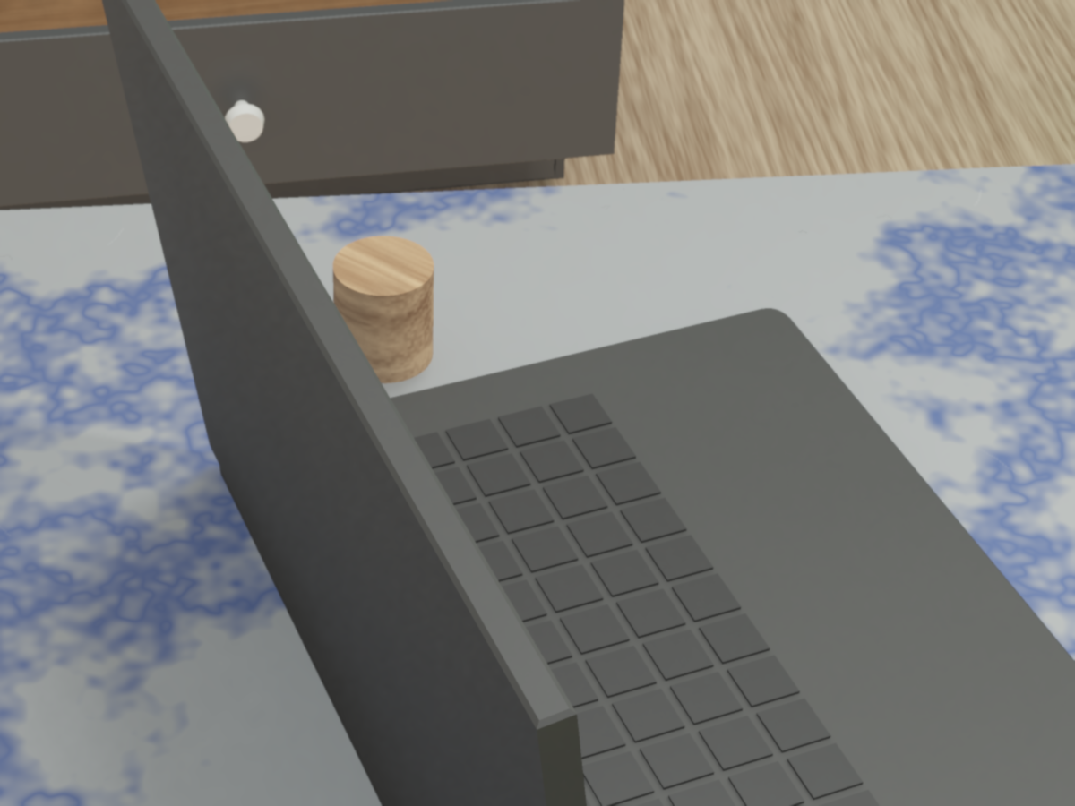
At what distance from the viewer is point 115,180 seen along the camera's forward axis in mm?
1660

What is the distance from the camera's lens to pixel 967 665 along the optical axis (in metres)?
0.695

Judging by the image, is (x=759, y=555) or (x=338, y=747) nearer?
(x=338, y=747)

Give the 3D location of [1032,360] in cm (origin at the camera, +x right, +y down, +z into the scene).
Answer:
(17.9, -1.5, 83.2)

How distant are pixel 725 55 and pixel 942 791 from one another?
1563 millimetres

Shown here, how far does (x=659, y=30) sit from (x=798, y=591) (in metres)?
1.529

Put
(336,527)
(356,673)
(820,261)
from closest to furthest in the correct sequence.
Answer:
1. (336,527)
2. (356,673)
3. (820,261)

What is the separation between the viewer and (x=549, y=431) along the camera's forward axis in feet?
2.530

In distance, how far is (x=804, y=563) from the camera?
727 mm

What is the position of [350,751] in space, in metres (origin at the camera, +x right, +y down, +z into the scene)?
(-0.055, 0.102, 0.675)

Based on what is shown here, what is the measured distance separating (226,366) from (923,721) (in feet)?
0.749

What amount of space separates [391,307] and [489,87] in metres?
0.910

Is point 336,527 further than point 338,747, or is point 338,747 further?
point 338,747

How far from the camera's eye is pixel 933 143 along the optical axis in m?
2.053

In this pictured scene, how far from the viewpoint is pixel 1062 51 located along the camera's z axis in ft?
7.172

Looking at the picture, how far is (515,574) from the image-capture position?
0.717 m

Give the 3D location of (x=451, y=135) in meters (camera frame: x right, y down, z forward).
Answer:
(-0.064, -0.197, 1.695)

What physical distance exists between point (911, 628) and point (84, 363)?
0.999 ft

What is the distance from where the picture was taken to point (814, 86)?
83.49 inches

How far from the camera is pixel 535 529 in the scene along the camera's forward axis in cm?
73.5

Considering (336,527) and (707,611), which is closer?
(336,527)

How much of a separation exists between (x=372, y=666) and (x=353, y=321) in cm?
23.2

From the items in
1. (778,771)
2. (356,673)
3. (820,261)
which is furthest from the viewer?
(820,261)
